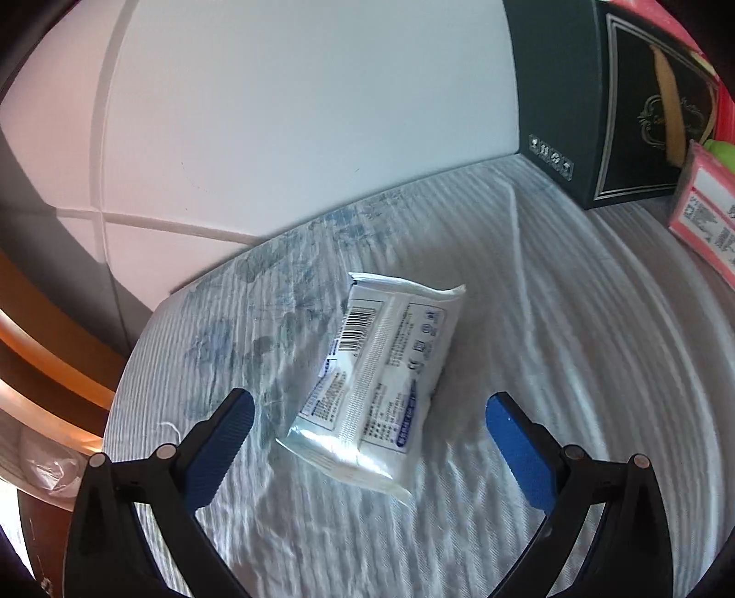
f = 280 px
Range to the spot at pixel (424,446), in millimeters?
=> 125 mm
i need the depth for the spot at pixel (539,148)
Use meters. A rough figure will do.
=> 0.20 m
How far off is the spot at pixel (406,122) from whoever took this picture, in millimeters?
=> 209 mm
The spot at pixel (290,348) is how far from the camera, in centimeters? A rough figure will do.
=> 18 cm
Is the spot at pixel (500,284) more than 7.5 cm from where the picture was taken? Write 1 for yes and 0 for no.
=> 1
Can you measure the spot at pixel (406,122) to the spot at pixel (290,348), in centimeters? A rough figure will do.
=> 21 cm
